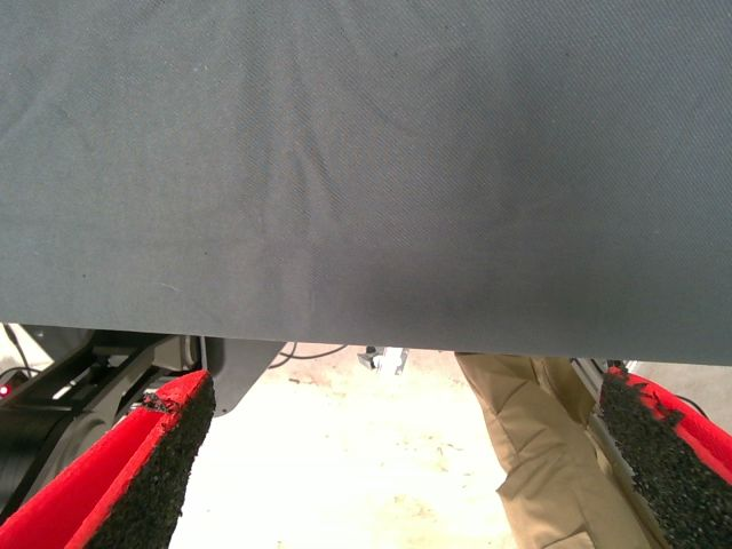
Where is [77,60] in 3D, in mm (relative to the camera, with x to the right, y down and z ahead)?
(-102, -72, 150)

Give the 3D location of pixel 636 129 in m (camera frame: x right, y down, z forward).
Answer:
(0.103, -0.054, 0.170)

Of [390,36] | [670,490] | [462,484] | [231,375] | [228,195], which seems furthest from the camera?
[462,484]

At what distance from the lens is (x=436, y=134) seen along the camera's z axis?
169 mm

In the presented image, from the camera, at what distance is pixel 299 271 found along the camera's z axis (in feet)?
0.63

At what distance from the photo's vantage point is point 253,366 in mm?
905

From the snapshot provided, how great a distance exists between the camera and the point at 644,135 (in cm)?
17.2

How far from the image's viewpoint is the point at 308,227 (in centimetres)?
18.4

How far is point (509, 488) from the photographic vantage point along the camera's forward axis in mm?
809

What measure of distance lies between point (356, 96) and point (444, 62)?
3.4cm

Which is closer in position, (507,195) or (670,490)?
(670,490)

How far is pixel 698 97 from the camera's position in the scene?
0.543ft

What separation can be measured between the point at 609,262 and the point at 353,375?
1.13 m

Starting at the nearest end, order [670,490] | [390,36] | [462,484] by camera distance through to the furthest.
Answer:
[670,490], [390,36], [462,484]

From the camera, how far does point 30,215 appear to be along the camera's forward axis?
17.5cm

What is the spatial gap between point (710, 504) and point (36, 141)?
218 millimetres

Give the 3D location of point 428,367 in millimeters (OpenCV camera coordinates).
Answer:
(161, 287, 1270)

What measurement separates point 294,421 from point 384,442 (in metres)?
0.30

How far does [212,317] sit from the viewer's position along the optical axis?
202 mm

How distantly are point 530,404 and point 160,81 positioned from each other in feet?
3.06

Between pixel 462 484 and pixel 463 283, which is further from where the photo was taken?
pixel 462 484

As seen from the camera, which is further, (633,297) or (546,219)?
(633,297)
